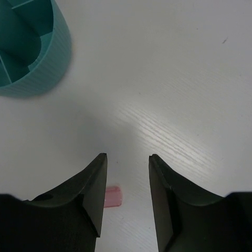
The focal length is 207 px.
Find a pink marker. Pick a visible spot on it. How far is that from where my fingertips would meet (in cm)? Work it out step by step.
Where the fingertips would meet: at (127, 158), depth ≈ 14.9 cm
Pink marker: at (113, 195), depth ≈ 30.2 cm
Ahead = object depth - fingertip depth = 30.2 - 14.9 = 15.3 cm
Right of the fingertips ≈ -2.4 cm
Down from the fingertips ≈ 7.7 cm
Straight-line distance = √(ahead² + right² + down²) = √(15.3² + (-2.4)² + 7.7²) = 17.3 cm
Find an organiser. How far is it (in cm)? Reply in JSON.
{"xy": [7, 47], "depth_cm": 22.2}
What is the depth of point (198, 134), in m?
0.310
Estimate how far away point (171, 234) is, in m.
0.073
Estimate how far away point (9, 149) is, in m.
0.306
